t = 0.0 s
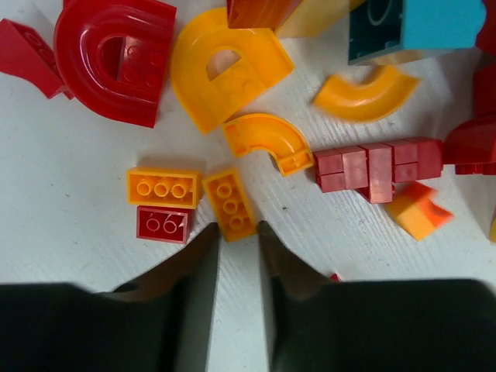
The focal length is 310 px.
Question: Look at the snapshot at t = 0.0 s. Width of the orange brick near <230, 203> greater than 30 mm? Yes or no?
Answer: No.

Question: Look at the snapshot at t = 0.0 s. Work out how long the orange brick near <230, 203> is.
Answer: Best guess, 34 mm.

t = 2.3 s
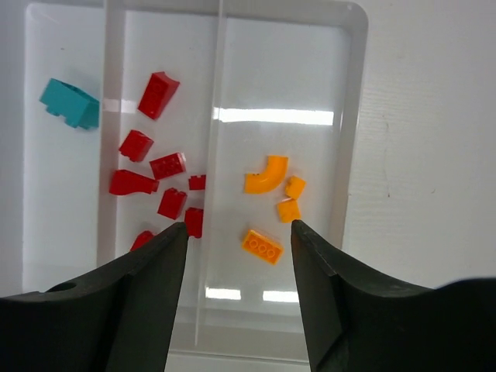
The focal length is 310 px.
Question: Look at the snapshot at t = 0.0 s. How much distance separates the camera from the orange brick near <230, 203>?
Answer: About 143 mm from the camera.

